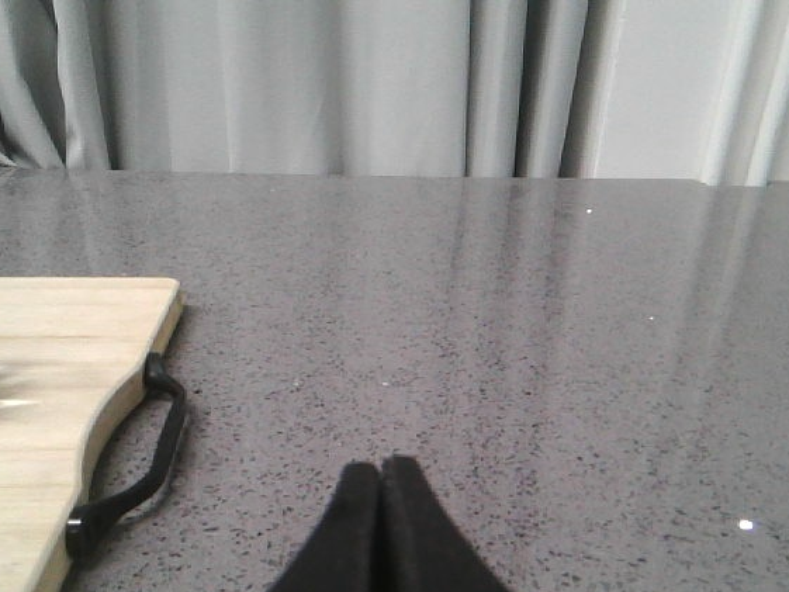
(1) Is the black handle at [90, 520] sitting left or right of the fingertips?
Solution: Left
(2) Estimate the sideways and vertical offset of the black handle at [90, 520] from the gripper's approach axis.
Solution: 3.4 in to the left, then 2.2 in down
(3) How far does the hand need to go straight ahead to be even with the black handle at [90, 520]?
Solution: 2.9 in
